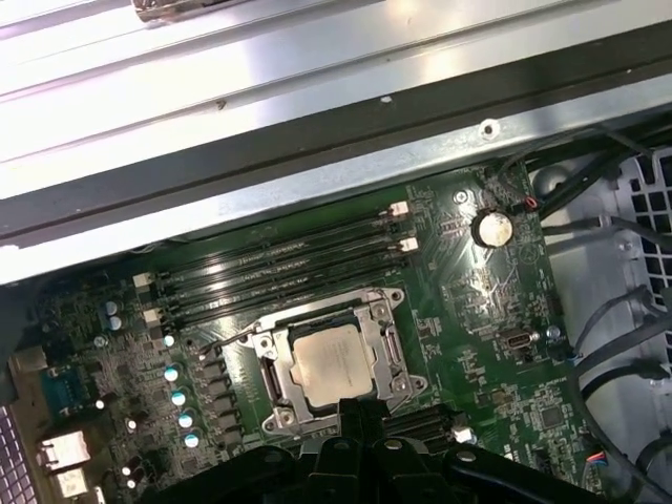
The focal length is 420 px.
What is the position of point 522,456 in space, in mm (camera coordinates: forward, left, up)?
(260, -119, -125)

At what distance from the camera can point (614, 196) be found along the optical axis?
272 mm

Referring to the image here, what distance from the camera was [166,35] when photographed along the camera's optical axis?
265mm

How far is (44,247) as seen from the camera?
0.096m

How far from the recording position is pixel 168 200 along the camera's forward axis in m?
0.097

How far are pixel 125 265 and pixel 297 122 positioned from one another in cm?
19.4

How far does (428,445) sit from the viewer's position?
0.834 ft

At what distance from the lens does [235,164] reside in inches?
3.76

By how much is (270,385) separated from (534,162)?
21.7cm

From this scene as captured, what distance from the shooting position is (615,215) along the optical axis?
272 millimetres

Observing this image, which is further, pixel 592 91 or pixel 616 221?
pixel 616 221

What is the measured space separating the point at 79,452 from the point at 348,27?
297 millimetres

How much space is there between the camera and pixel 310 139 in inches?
3.77

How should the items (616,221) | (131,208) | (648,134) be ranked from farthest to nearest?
1. (616,221)
2. (648,134)
3. (131,208)

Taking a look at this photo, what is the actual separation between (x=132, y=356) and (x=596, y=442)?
0.957ft

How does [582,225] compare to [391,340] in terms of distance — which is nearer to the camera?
[391,340]

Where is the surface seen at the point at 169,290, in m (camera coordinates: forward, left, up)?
(0.244, 0.097, -0.019)

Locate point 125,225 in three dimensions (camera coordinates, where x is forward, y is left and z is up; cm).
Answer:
(9.7, 4.9, 0.8)

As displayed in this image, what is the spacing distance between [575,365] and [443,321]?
0.077 meters

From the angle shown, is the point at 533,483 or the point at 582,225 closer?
the point at 533,483

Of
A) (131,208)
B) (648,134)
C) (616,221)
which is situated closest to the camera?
(131,208)

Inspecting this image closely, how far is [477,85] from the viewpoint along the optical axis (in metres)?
0.096

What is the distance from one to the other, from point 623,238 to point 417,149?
23.8 cm
